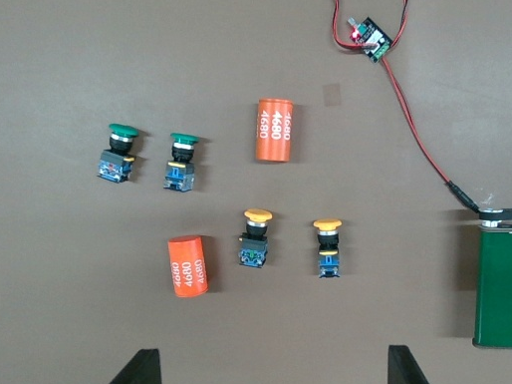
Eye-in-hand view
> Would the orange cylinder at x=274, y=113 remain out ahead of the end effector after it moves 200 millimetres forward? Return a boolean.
true
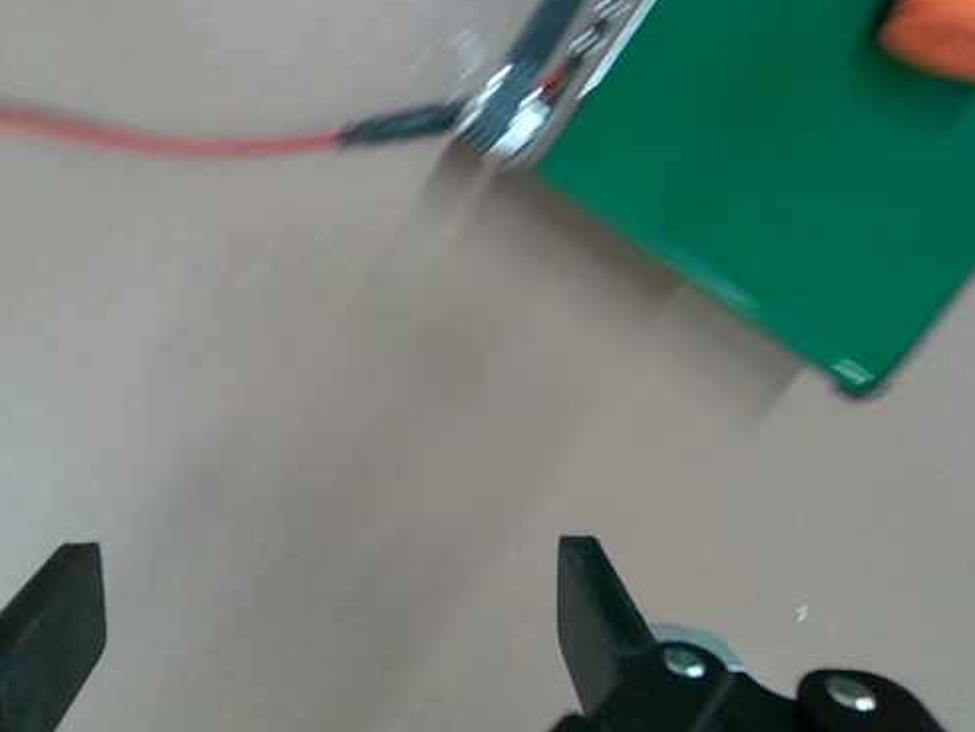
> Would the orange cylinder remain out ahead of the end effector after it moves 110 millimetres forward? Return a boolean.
false
